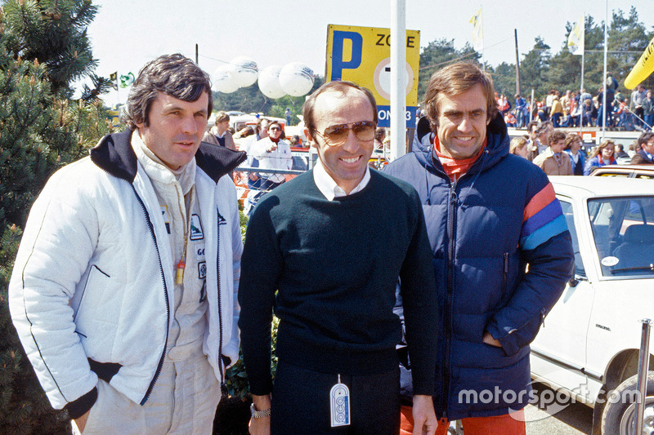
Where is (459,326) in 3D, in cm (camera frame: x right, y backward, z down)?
(55, -229, 46)

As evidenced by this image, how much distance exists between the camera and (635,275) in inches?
151

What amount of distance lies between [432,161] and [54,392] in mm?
1706

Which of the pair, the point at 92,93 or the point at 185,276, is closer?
the point at 185,276

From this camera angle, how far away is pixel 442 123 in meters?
2.42

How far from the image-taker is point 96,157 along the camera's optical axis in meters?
1.86

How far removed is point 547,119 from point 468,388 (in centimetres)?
2604

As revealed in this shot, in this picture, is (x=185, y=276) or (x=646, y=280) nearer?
(x=185, y=276)

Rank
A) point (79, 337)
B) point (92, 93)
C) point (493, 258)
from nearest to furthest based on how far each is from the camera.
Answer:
point (79, 337)
point (493, 258)
point (92, 93)

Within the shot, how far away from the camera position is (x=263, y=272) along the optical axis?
2012 mm

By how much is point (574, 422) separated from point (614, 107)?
948 inches

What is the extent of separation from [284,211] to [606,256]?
2989 mm

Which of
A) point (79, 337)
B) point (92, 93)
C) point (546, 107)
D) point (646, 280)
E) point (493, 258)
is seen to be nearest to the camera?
point (79, 337)

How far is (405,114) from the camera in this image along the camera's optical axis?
4.48 m

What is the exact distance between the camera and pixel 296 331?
2.00 m

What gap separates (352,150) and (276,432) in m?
1.09

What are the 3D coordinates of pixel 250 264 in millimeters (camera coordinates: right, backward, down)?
(-282, -2029, 172)

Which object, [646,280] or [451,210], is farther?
[646,280]

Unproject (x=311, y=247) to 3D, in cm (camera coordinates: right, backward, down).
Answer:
(-5, -196, 11)

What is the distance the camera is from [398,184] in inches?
84.5

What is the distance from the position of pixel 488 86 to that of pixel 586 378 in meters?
2.48

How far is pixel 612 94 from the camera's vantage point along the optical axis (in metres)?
23.5

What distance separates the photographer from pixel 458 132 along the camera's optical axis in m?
2.38
